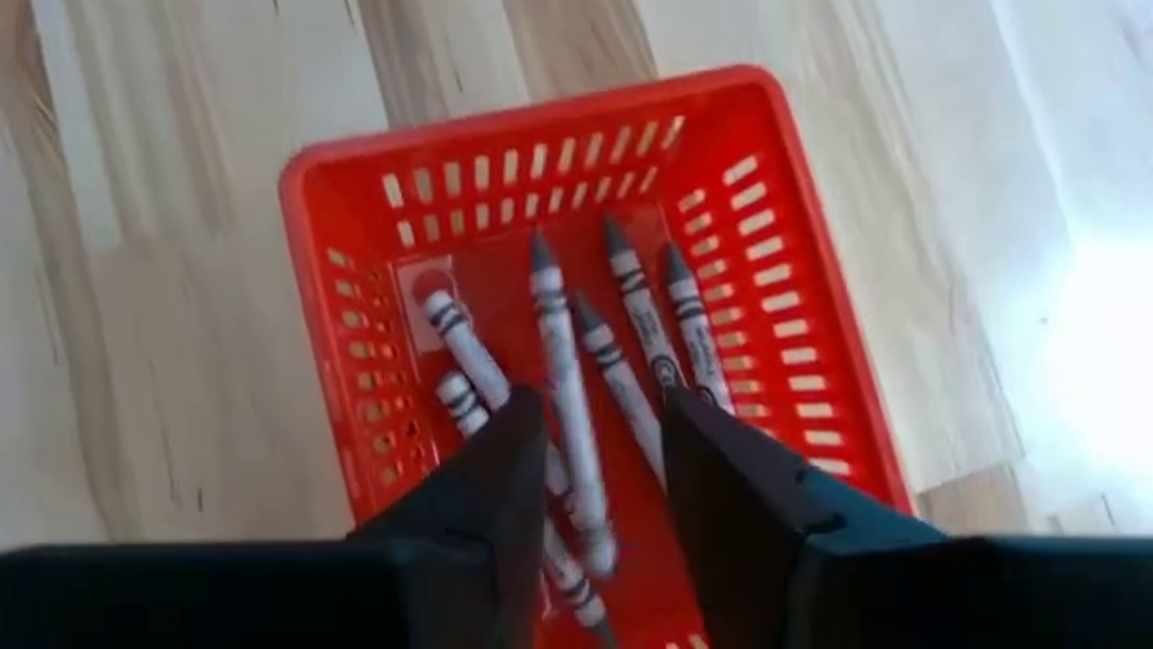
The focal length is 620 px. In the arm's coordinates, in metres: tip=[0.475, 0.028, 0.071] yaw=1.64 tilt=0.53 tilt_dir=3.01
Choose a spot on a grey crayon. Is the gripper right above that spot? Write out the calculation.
Grey crayon: at (602, 345)
Where the gripper would land: (567, 411)
Error right in the image: about 0.010 m
Error up in the image: about 0.018 m
Image right, in the arm's axes = (cos(yaw), sin(yaw)) = (cos(1.64), sin(1.64)) = (-0.069, 0.998)
Image up, in the arm's axes = (-sin(yaw), cos(yaw)) = (-0.998, -0.069)
Move = error right * image right + error up * image up = 0.010 * (-0.069, 0.998) + 0.018 * (-0.998, -0.069) = (-0.019, 0.009) m
Goal = tip + move = (0.475, 0.028) + (-0.019, 0.009) = (0.456, 0.037) m
Distance to move = sqrt((-0.019)^2 + 0.009^2) = 0.021 m
Lined up (within 0.02 m)? 0.021 >= 0.02, so no
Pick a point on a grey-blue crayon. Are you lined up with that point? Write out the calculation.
Grey-blue crayon: at (682, 284)
Where the gripper would land: (567, 411)
Error right in the image: about 0.035 m
Error up in the image: about 0.037 m
Image right, in the arm's axes = (cos(yaw), sin(yaw)) = (cos(1.64), sin(1.64)) = (-0.069, 0.998)
Image up, in the arm's axes = (-sin(yaw), cos(yaw)) = (-0.998, -0.069)
Move = error right * image right + error up * image up = 0.035 * (-0.069, 0.998) + 0.037 * (-0.998, -0.069) = (-0.039, 0.032) m
Goal = tip + move = (0.475, 0.028) + (-0.039, 0.032) = (0.436, 0.060) m
Distance to move = sqrt((-0.039)^2 + 0.032^2) = 0.050 m
Lined up (within 0.02 m)? 0.050 >= 0.02, so no
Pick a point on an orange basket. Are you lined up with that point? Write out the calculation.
Orange basket: at (668, 155)
Where the gripper would land: (567, 411)
Error right in the image: about 0.026 m
Error up in the image: about 0.067 m
Image right, in the arm's axes = (cos(yaw), sin(yaw)) = (cos(1.64), sin(1.64)) = (-0.069, 0.998)
Image up, in the arm's axes = (-sin(yaw), cos(yaw)) = (-0.998, -0.069)
Move = error right * image right + error up * image up = 0.026 * (-0.069, 0.998) + 0.067 * (-0.998, -0.069) = (-0.069, 0.021) m
Goal = tip + move = (0.475, 0.028) + (-0.069, 0.021) = (0.406, 0.049) m
Distance to move = sqrt((-0.069)^2 + 0.021^2) = 0.072 m
Lined up (within 0.02 m)? 0.072 >= 0.02, so no
